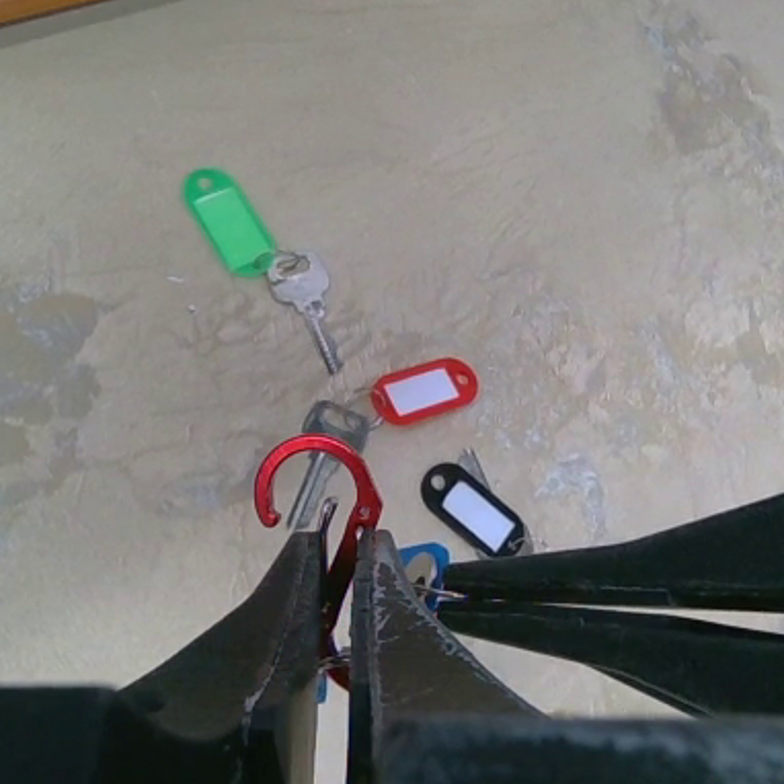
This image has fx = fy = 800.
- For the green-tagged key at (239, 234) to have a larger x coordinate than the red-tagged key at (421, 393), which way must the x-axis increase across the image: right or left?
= left
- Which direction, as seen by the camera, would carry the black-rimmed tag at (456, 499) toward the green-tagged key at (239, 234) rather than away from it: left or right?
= left
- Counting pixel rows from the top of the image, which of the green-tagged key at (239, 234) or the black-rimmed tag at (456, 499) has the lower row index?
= the green-tagged key
